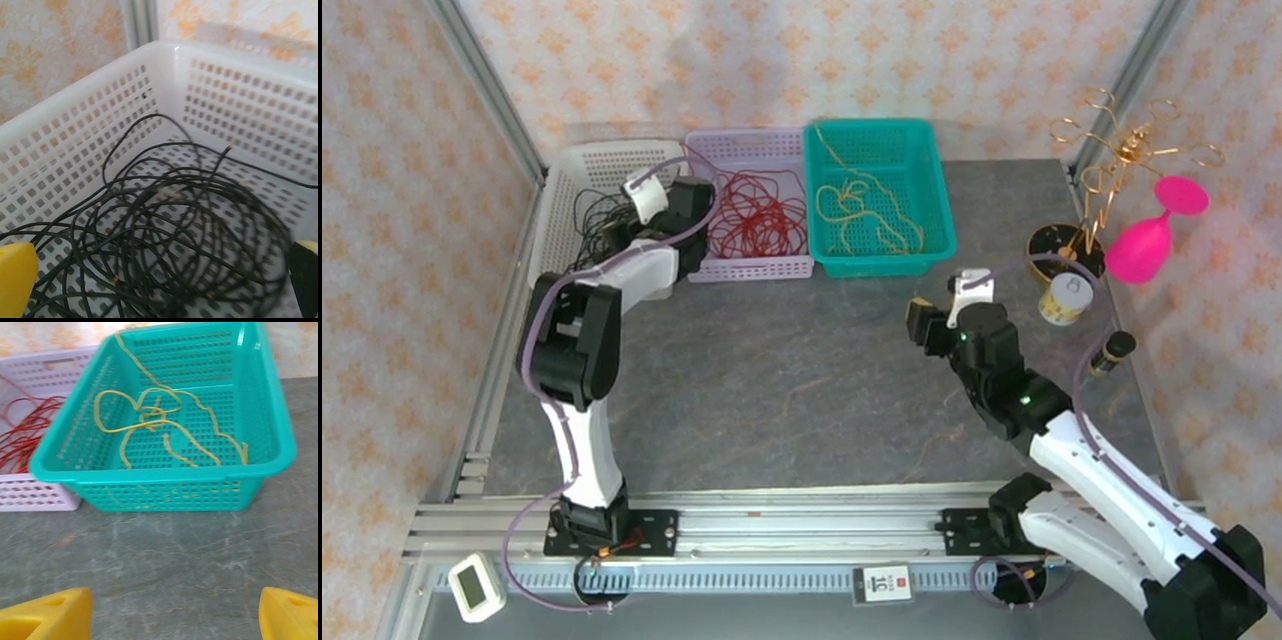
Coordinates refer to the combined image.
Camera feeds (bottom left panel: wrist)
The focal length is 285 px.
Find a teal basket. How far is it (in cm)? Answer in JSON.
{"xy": [157, 479], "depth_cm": 25.2}
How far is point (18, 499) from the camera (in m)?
0.362
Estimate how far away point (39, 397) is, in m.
0.589
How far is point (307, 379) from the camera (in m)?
0.503
